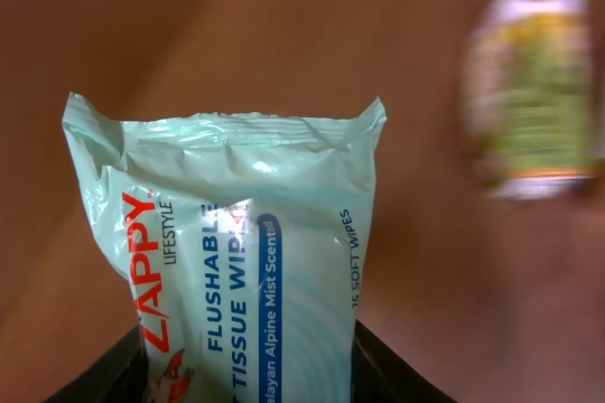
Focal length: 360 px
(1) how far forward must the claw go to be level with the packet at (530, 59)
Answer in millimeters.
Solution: The packet at (530, 59): 161 millimeters.
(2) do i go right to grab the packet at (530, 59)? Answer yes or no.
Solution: yes
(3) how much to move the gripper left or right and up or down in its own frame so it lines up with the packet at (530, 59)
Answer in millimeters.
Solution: Shift 167 millimeters right and 58 millimeters up.
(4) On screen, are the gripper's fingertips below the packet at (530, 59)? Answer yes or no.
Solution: Yes.
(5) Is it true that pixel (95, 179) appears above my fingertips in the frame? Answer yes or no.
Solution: Yes.
